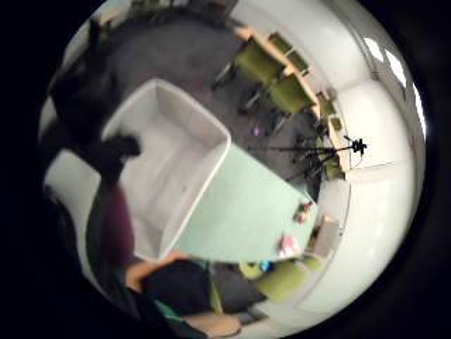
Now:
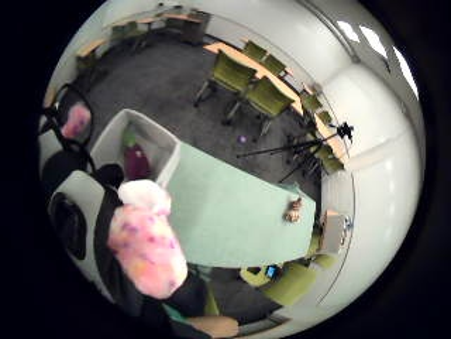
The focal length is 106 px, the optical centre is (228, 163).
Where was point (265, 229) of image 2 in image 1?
[277, 228]
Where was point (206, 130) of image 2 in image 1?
[220, 116]
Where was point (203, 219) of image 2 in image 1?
[227, 216]
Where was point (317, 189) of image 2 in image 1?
[315, 193]
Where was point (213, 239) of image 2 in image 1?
[233, 236]
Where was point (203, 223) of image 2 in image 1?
[226, 220]
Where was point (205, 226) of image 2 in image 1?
[227, 223]
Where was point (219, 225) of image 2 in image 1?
[240, 222]
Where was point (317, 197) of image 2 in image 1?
[315, 200]
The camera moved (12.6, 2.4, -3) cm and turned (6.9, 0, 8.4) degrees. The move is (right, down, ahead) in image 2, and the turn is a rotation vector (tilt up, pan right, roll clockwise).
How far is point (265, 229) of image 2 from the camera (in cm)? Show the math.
Same point in image 1: (277, 228)
Lens distortion: too large to triangulate
Estimated depth: about 46.3 cm
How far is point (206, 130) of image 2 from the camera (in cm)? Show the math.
Same point in image 1: (220, 116)
Lens distortion: small
Corrected for the turn = (220, 116) rotated by (-6.9, 0, -8.4) degrees = (215, 132)
Shift in x = 215 - 206 = 9 px, too small to triangulate
Estimated depth: about 139.9 cm
